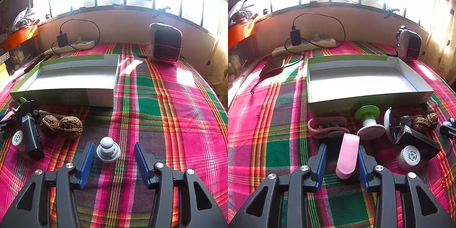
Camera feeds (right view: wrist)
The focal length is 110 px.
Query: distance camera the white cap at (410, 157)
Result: From the lens, the white cap at (410, 157) is about 10.1 centimeters away.
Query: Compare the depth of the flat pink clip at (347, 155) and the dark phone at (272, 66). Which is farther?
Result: Of the flat pink clip at (347, 155) and the dark phone at (272, 66), the more remote from the camera is the dark phone.
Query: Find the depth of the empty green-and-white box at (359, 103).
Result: Seen from the camera, the empty green-and-white box at (359, 103) lies at a depth of 14.3 centimeters.
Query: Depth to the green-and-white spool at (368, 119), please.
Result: The green-and-white spool at (368, 119) has a depth from the camera of 12.6 centimeters.
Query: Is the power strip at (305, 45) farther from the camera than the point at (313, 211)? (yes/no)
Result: Yes.
